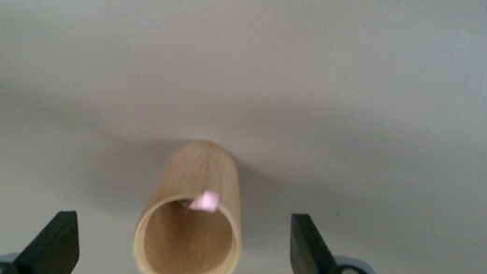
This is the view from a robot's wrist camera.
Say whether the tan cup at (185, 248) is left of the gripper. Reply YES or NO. YES.
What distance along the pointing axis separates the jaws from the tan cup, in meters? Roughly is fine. 0.14
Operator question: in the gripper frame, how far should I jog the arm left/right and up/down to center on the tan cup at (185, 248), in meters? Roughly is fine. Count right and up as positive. (-0.01, -0.09)
